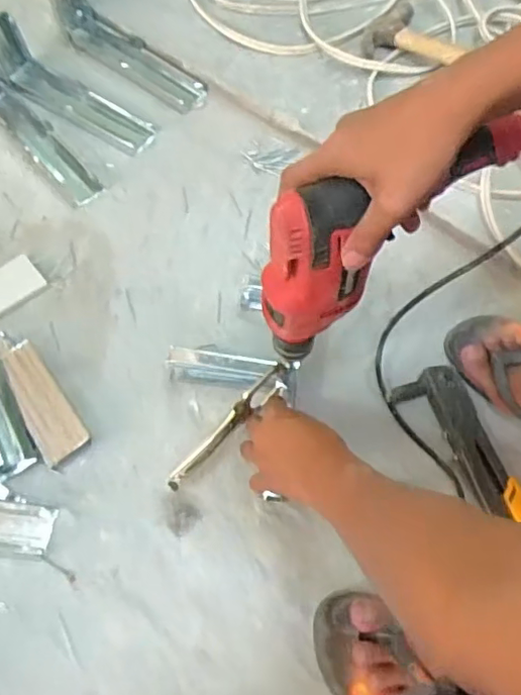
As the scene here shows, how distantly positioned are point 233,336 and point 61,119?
1.306 ft

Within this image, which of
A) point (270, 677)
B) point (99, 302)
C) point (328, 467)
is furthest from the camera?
point (99, 302)

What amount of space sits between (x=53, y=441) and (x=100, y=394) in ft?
0.227

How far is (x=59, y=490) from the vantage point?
0.635 m

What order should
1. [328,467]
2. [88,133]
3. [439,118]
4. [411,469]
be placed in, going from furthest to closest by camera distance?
[88,133], [411,469], [328,467], [439,118]

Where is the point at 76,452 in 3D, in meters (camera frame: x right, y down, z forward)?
(-0.190, 0.108, 0.646)

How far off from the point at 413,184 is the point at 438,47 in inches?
21.66

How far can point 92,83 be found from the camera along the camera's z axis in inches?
33.15

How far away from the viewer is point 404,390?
0.659 meters

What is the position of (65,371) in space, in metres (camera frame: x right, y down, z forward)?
(-0.217, 0.025, 0.689)

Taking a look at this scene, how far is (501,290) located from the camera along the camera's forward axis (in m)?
0.721

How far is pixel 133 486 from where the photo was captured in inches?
25.13

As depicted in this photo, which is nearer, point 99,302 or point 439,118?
point 439,118

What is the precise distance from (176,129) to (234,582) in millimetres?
582

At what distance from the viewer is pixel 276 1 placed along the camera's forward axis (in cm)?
86.7

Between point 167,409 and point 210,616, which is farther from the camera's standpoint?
point 167,409

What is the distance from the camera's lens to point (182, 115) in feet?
2.716

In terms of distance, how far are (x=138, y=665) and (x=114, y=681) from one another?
24 millimetres

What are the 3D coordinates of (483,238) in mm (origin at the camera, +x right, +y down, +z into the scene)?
(273, -133, 712)

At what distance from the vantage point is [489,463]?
617mm

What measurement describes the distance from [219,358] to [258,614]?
0.840 ft

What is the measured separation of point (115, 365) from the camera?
2.289 ft

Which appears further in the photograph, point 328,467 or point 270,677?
point 270,677
